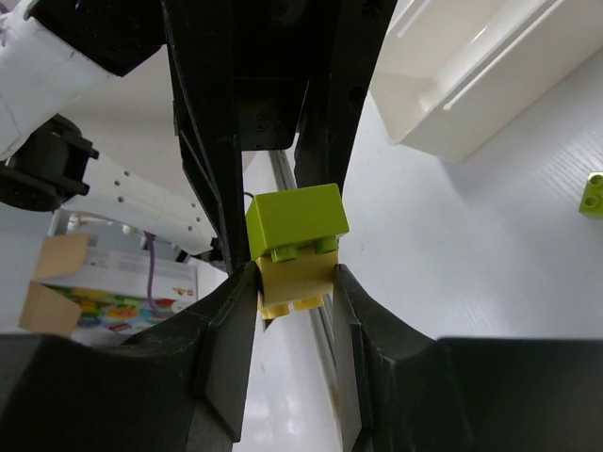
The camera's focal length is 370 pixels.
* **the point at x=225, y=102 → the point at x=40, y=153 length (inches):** 13.0
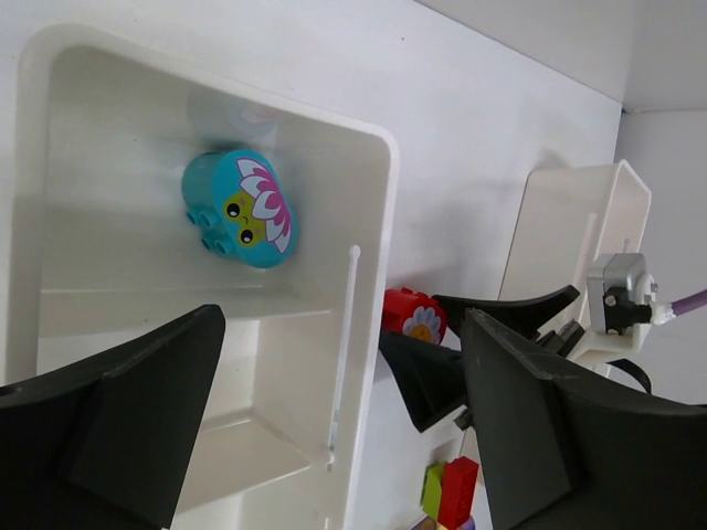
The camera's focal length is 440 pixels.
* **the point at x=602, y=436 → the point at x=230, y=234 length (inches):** 7.3
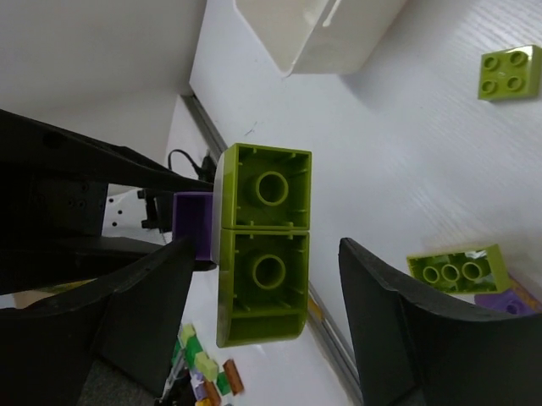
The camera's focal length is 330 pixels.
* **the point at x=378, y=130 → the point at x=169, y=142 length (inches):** 24.3
